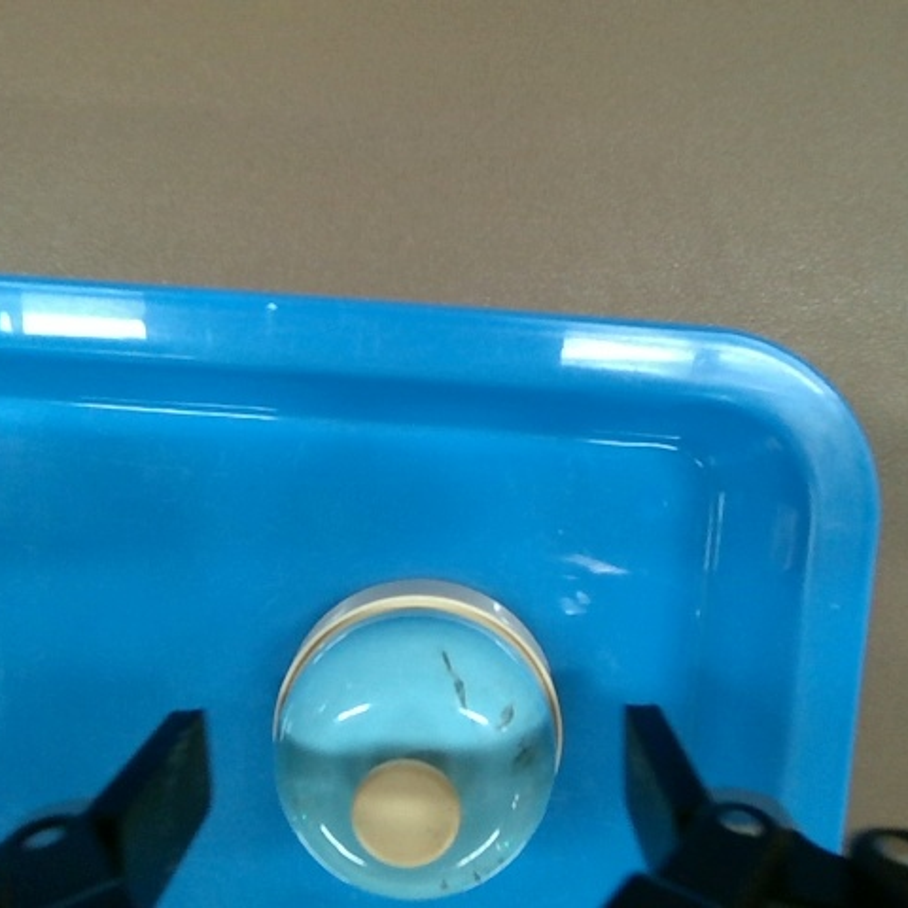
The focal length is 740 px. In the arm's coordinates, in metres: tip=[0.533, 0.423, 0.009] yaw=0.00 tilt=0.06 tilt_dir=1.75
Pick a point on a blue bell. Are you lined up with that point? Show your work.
Blue bell: at (420, 731)
Going straight down, the gripper lands at: (415, 723)
Offset right in the picture: about 0.003 m
Offset up in the picture: about 0.010 m
Picture right, in the arm's axes = (cos(yaw), sin(yaw)) = (cos(0.00), sin(0.00)) = (1.000, 0.000)
Picture up, in the arm's axes = (-sin(yaw), cos(yaw)) = (0.000, 1.000)
Move = offset right * picture right + offset up * picture up = 0.003 * (1.000, 0.000) + 0.010 * (0.000, 1.000) = (0.003, 0.010) m
New position = tip + move = (0.533, 0.423) + (0.003, 0.010) = (0.536, 0.433) m
Length of the move = sqrt(0.003^2 + 0.010^2) = 0.010 m
Lined up (within 0.02 m)? 0.010 < 0.02, so yes
